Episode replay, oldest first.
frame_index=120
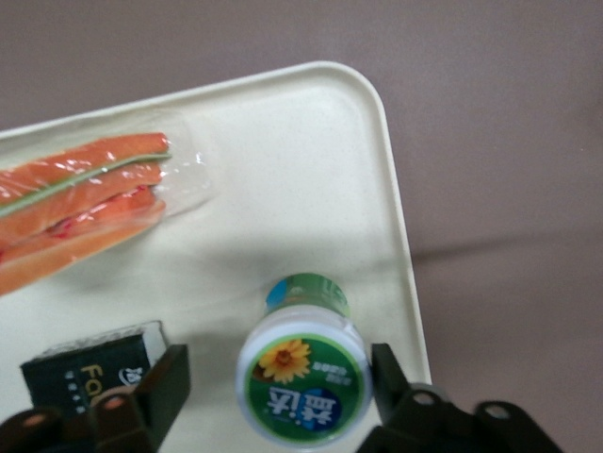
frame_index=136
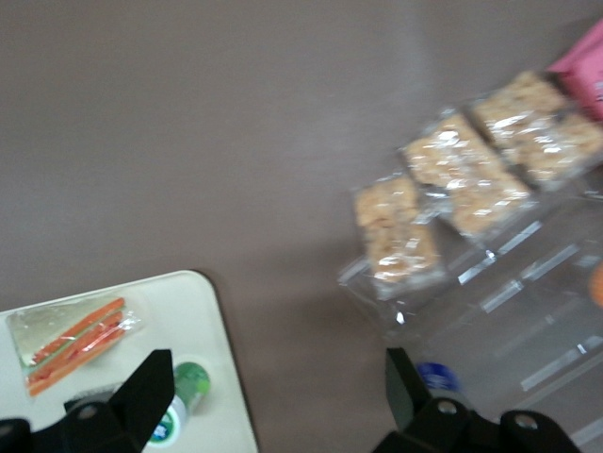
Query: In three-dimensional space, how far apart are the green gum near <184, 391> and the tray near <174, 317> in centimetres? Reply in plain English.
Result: Going straight from the green gum near <184, 391> to the tray near <174, 317> covers 8.7 cm.
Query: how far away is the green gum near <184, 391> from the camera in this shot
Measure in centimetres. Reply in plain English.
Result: In camera coordinates, the green gum near <184, 391> has a depth of 39.6 cm.
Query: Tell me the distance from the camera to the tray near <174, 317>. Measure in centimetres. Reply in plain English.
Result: The tray near <174, 317> appears at a camera distance of 44.2 cm.
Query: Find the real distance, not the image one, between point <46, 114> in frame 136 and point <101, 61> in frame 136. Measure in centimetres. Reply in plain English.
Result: Point <46, 114> in frame 136 and point <101, 61> in frame 136 sit about 9.7 cm from each other.
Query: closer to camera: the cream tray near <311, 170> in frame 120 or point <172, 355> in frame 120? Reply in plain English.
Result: In the depth comparison of the cream tray near <311, 170> in frame 120 and point <172, 355> in frame 120, the closer one is point <172, 355> in frame 120.
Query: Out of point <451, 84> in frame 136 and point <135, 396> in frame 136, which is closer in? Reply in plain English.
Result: For point <451, 84> in frame 136 versus point <135, 396> in frame 136, closer to the camera is point <135, 396> in frame 136.
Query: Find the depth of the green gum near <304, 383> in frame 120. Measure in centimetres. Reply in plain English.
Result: The distance between the lens and the green gum near <304, 383> in frame 120 is 13.7 cm.
